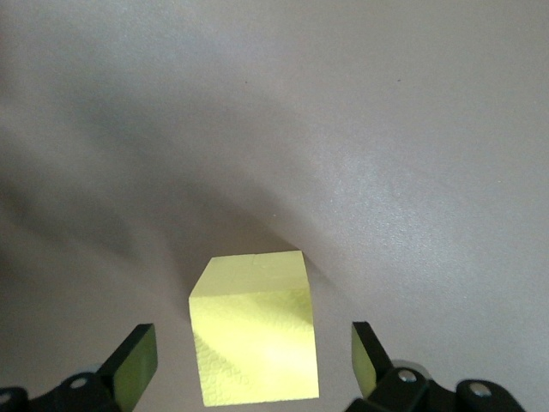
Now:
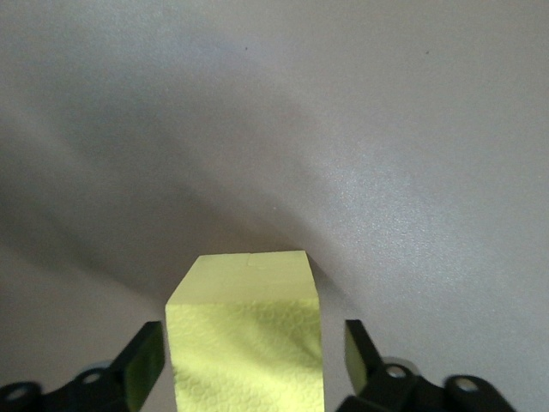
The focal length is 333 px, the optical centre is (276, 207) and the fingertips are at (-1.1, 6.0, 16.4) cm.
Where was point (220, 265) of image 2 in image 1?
[230, 265]
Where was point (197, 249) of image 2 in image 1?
[205, 246]
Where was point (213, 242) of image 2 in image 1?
[220, 241]
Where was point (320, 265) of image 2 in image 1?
[314, 262]
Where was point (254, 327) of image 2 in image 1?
[259, 314]
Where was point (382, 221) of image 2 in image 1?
[366, 224]
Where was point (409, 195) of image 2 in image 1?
[388, 200]
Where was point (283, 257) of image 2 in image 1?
[282, 256]
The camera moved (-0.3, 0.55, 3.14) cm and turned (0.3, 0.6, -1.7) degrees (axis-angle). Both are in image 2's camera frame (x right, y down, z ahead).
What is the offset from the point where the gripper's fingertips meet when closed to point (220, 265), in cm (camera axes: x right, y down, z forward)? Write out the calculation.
Match in image 1: (230, 265)
Lens distortion: small
With the camera's turn undone = (230, 265) rotated by (-0.3, -0.6, 1.7) degrees = (225, 265)
Parallax in x = 225 - 220 = 5 px, too small to triangulate
Depth ~ 16.6 cm
Right of the camera = (x - centre x) * depth / focal length = (220 - 276) * 16.6 / 333 = -2.8 cm
Down from the camera = (y - centre y) * depth / focal length = (265 - 207) * 16.6 / 333 = 2.9 cm
From the fingertips = (right, down, depth) - fingertips = (-2.8, 2.9, 16.6) - (-1.1, 6.0, 16.4) = (-1.7, -3.1, 0.2) cm
Between the fingers? no
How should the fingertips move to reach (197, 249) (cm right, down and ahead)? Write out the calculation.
Match in image 1: (205, 246)
Lens distortion: small
With the camera's turn undone = (205, 246) rotated by (-0.3, -0.6, 1.7) degrees = (200, 246)
Parallax in x = 200 - 197 = 3 px, too small to triangulate
Depth ~ 18.5 cm
Right of the camera = (x - centre x) * depth / focal length = (197 - 276) * 18.5 / 333 = -4.4 cm
Down from the camera = (y - centre y) * depth / focal length = (249 - 207) * 18.5 / 333 = 2.3 cm
From the fingertips = (right, down, depth) - fingertips = (-4.4, 2.3, 18.5) - (-1.1, 6.0, 16.4) = (-3.3, -3.7, 2.1) cm
Between the fingers? no
